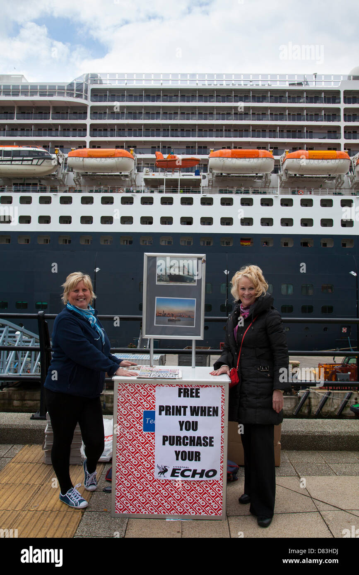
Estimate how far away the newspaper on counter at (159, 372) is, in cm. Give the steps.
Edge pixels: (138, 372), (181, 373)
True size ~ 29.3 cm
Size in the image = sqrt((181 - 138)**2 + (373 - 372)**2) = 43 px
Focal length ~ 350 px
Depth = focal length * true size / size in the image = 350 * 29.3 / 43 = 238.5 cm
